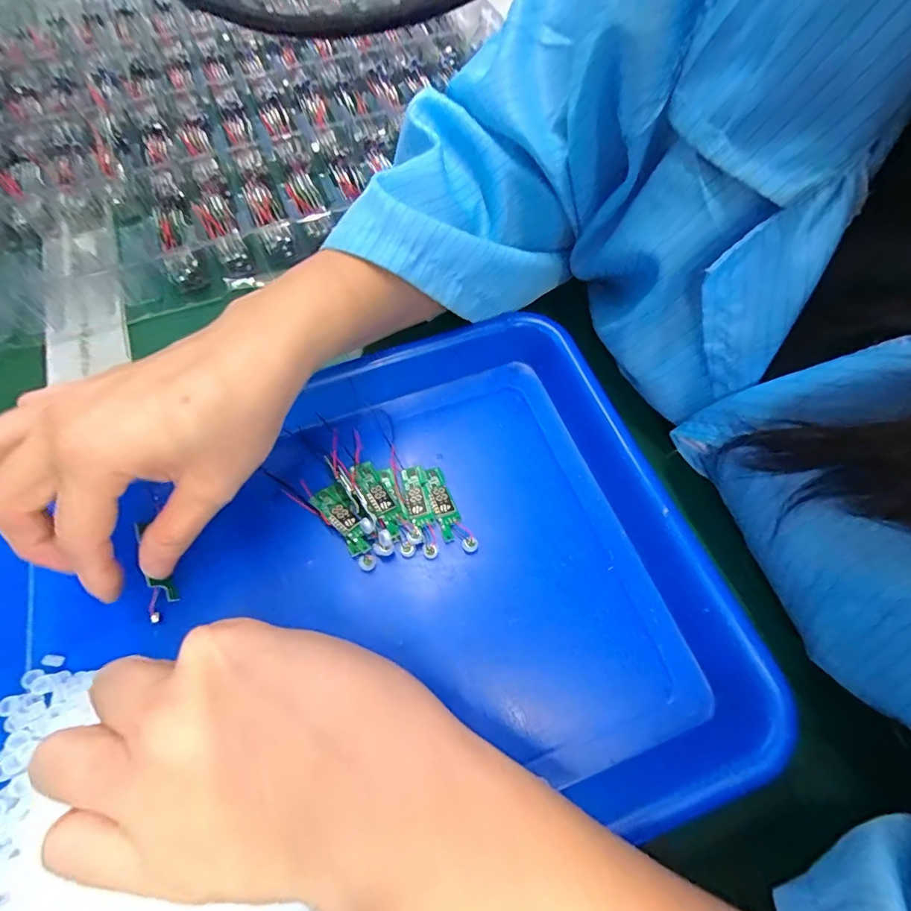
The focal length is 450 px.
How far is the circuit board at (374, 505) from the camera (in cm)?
23.9
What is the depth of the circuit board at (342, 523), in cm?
23.6
